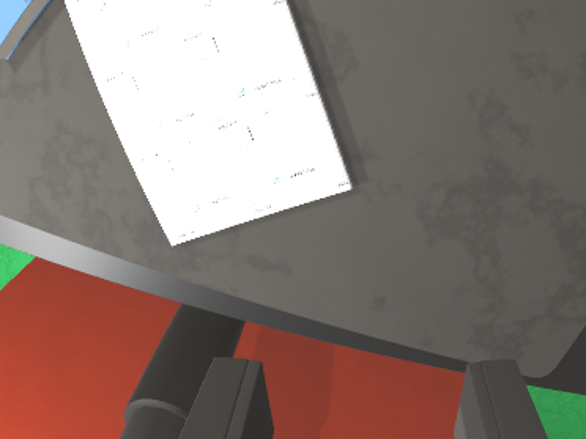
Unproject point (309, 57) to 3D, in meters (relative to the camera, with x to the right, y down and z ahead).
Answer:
(0.008, -0.103, 0.282)

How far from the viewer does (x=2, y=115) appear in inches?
12.92

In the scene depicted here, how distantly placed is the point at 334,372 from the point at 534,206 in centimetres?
58.5

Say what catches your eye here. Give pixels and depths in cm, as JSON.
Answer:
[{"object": "book", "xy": [207, 73], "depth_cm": 28.6}]

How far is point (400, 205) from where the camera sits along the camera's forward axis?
31.5 centimetres

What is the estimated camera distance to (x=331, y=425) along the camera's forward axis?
0.686 meters

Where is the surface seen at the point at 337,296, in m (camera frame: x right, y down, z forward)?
(0.034, 0.059, 0.353)

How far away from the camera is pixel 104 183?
34.0 cm

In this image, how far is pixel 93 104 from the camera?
0.315 meters

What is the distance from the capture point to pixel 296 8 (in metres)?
0.271

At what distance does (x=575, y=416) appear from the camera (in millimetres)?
1473

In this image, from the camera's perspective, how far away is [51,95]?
0.316m

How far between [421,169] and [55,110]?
10.77 inches
